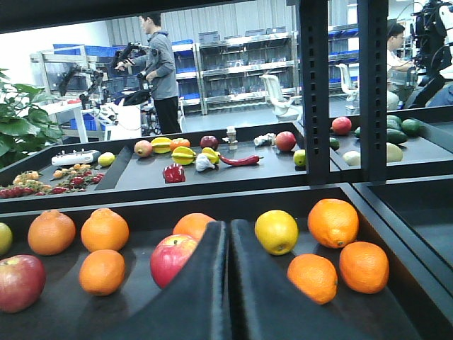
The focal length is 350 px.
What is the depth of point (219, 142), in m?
1.567
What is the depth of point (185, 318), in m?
0.064
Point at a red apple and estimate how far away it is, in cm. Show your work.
Position in the image: (23, 273)
Endpoints: (23, 255), (23, 309)
Apparent size = 309 - 255 = 54 px
Physical size ~ 8.8 cm
Distance = focal length * physical size / apparent size = 350 * 8.8 / 54 = 57.0 cm
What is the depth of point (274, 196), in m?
0.808
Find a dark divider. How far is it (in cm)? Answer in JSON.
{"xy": [189, 309], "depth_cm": 6.7}
